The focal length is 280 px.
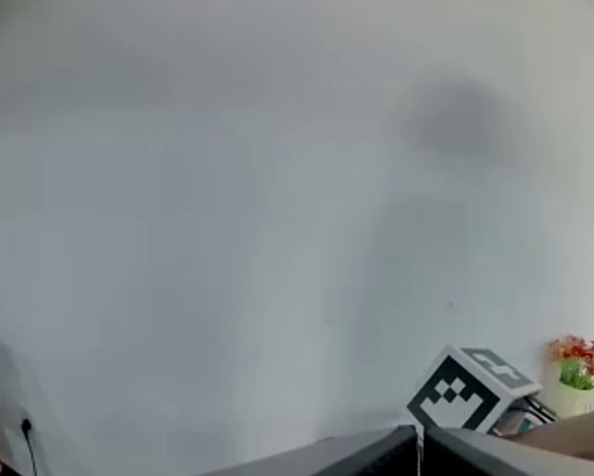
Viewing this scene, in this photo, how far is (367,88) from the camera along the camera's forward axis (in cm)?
55.4

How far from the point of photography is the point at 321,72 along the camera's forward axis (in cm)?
57.7

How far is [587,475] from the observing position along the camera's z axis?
0.090 ft

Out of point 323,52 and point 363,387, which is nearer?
point 363,387

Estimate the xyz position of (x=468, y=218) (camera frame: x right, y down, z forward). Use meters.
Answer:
(0.336, -0.051, 0.489)

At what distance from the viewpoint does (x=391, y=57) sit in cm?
55.1

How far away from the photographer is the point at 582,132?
0.442 m

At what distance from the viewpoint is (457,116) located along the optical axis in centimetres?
51.2

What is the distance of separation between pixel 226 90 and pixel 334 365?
616 millimetres

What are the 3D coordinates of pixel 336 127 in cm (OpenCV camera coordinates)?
(6.8, -22.3, 55.9)

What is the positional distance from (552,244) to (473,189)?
23.6 centimetres

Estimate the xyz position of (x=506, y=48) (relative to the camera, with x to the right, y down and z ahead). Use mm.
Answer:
(447, -504, 500)

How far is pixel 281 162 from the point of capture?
57.5 centimetres

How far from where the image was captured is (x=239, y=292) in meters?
0.572

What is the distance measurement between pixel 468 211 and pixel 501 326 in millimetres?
267

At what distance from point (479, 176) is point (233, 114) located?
525mm

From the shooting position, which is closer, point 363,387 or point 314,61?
point 363,387

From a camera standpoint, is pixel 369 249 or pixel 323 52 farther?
pixel 323 52

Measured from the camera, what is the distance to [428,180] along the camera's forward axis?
51.3cm

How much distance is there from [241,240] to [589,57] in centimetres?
104.0

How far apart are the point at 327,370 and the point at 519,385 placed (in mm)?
443
